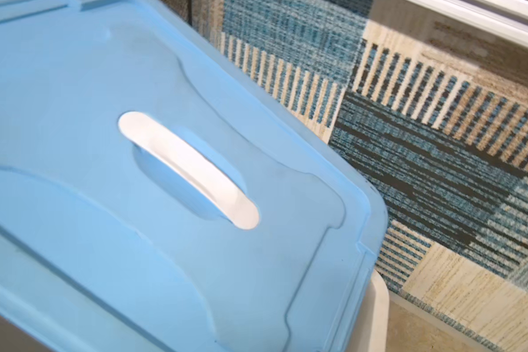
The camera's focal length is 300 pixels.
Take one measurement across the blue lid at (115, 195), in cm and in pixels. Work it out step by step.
Physical size ~ 24.6 cm
Edges: (26, 332), (214, 47)
Size in the image = sqrt((214 - 26)**2 + (332 - 47)**2) = 341 px
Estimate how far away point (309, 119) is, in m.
0.47
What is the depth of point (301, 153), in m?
0.28
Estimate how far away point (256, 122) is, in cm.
27.3
